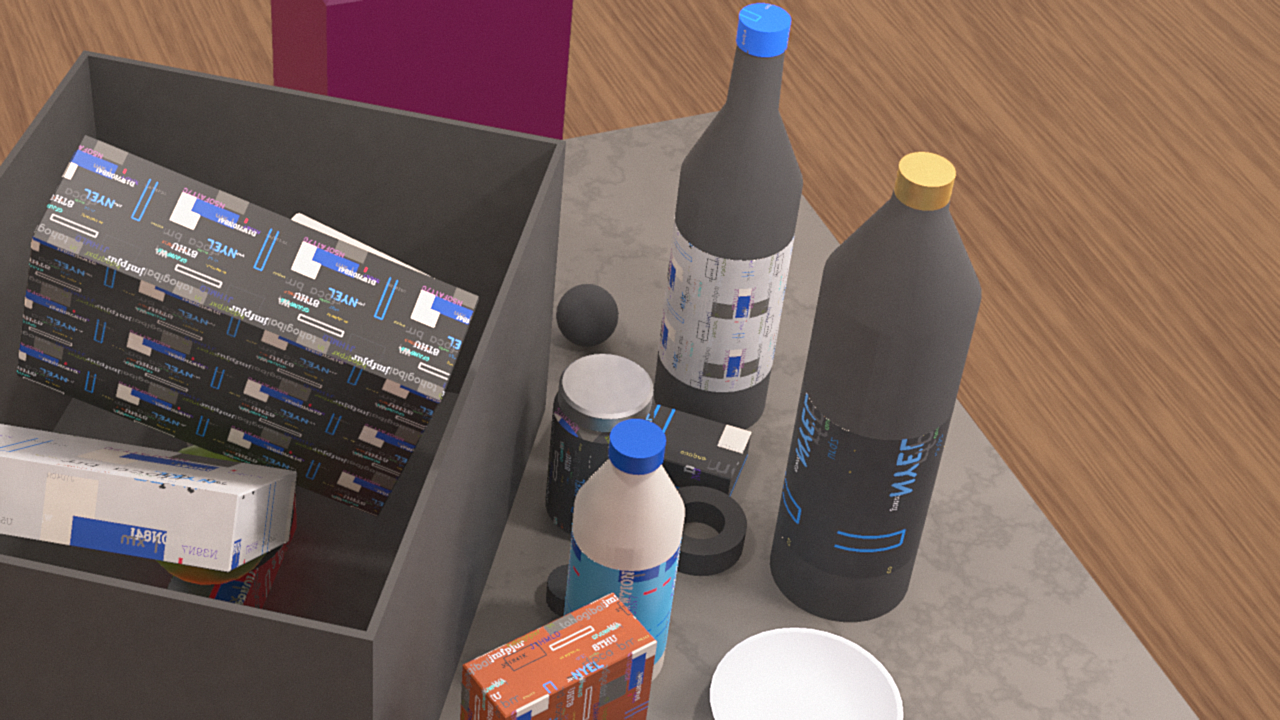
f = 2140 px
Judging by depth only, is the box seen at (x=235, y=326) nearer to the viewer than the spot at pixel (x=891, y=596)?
yes

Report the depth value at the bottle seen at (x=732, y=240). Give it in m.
1.30 m

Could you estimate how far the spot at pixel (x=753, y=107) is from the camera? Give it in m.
1.26 m

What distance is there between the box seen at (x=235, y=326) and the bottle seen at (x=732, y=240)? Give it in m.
0.37 m

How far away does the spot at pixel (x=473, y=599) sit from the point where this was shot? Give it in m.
1.26 m

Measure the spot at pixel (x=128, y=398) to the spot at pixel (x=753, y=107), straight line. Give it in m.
0.40 m

